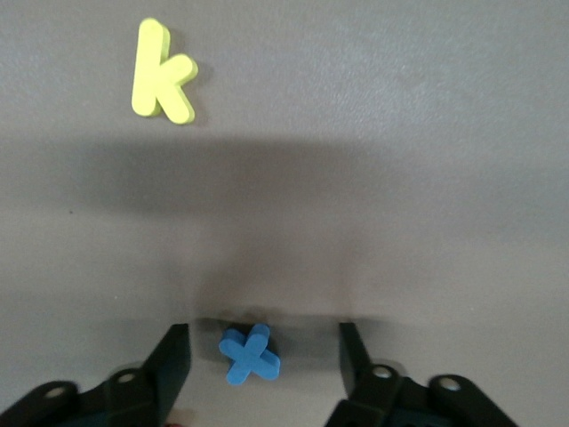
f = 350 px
How far are you from the small blue X-shaped foam letter located at (250, 355)? Measure from the fingertips. 1.6 cm
Does the yellow letter located at (161, 76) lie on the left-hand or right-hand side of the gripper? Left
Robot, how far up or down in your own frame do you need to shift to line up with the yellow letter located at (161, 76)? Up: 11.4 cm
How far away does the yellow letter located at (161, 76) sit from the point where this was shot? 12.4 cm
